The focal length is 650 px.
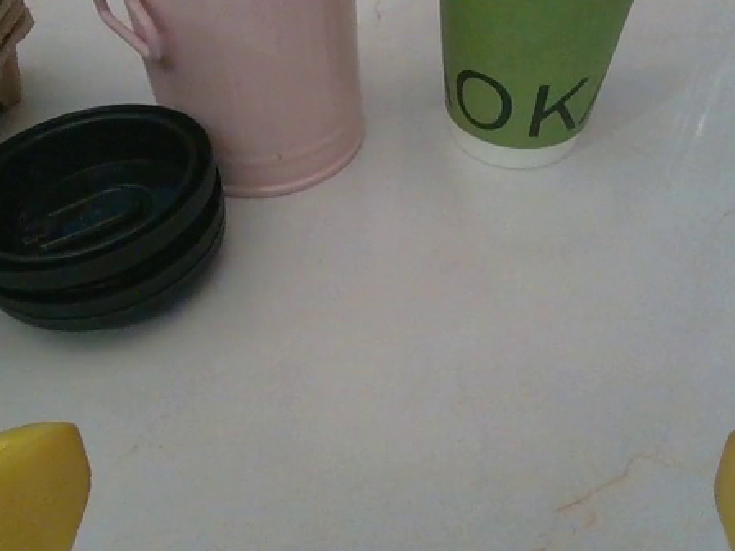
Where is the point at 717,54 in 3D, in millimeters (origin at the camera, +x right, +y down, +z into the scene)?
(195, -123, 340)

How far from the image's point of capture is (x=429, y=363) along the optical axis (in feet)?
0.72

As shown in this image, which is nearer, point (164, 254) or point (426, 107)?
point (164, 254)

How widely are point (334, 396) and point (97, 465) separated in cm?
7.4

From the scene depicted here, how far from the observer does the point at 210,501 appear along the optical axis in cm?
19.2

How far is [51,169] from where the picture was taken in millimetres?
249

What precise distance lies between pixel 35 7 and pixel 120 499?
0.34 metres

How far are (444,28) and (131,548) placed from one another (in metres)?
0.21

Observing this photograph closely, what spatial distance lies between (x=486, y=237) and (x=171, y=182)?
12.4cm

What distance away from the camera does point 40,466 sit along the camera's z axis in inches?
3.44

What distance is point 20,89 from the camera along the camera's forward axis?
33.1 cm

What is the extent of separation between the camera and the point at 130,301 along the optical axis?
0.696 feet

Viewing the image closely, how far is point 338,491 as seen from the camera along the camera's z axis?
0.629 feet

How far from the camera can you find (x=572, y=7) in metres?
0.21

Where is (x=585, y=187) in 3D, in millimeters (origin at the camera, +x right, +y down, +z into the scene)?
(94, -38, 272)

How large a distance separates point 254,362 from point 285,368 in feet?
0.04

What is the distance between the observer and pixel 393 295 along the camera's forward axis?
0.24m

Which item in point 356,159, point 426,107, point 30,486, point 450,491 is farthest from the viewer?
point 426,107

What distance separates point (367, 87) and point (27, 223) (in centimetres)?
17.3

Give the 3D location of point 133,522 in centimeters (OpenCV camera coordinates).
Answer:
(-6.6, 7.0, 18.9)

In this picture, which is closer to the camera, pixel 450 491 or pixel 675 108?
pixel 450 491

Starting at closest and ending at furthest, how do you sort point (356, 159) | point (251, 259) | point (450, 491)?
point (450, 491)
point (251, 259)
point (356, 159)

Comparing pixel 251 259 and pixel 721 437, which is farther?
pixel 251 259
